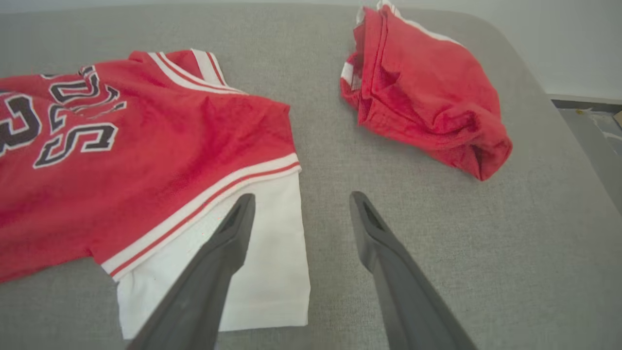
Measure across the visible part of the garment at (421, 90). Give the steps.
Actual span ≈ 16.1 cm
Edges: (355, 52), (512, 144)
Span in the image = sqrt((512 - 355)^2 + (144 - 52)^2) = 182 px
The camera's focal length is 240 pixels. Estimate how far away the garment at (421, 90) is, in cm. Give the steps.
Distance = focal length * actual span / span in the image = 240 * 16.1 / 182 = 21.2 cm
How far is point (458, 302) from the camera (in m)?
0.189
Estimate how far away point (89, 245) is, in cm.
17.2
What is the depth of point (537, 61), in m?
0.640
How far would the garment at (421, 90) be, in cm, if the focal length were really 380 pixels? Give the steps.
Distance = focal length * actual span / span in the image = 380 * 16.1 / 182 = 33.6 cm
